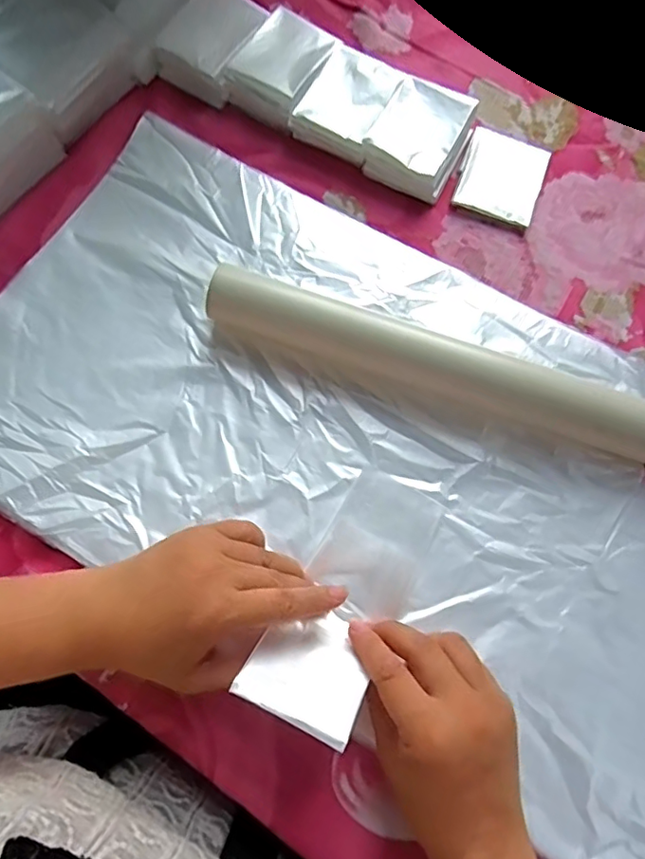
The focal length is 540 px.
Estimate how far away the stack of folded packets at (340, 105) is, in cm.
44.5
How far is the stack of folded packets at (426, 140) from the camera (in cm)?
44.0
